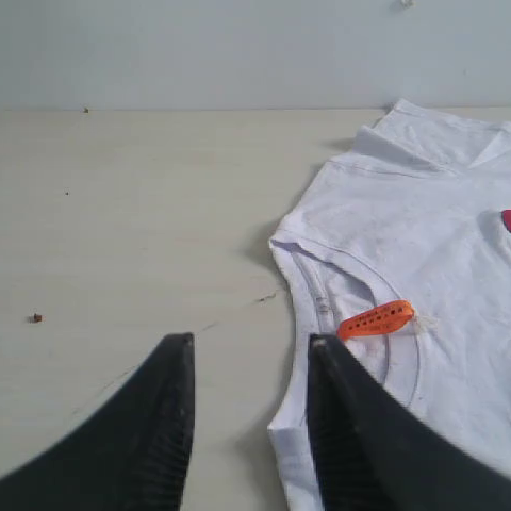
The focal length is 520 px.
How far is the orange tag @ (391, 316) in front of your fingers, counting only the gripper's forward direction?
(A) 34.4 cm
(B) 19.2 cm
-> (B)
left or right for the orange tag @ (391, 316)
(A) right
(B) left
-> (A)
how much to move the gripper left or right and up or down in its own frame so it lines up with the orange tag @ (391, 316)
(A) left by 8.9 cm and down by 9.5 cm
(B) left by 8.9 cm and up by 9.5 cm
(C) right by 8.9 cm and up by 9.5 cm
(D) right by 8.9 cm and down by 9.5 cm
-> (D)
